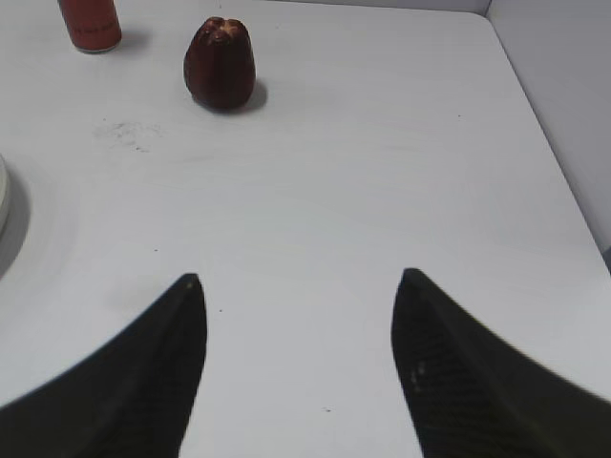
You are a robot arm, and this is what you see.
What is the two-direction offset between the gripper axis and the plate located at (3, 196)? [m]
You'd move 0.229 m to the left and 0.068 m down.
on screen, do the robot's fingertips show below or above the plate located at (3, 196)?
The robot's fingertips appear below the plate located at (3, 196) in the image.
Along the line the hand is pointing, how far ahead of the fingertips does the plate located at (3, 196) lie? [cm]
24.7 cm from the fingertips.
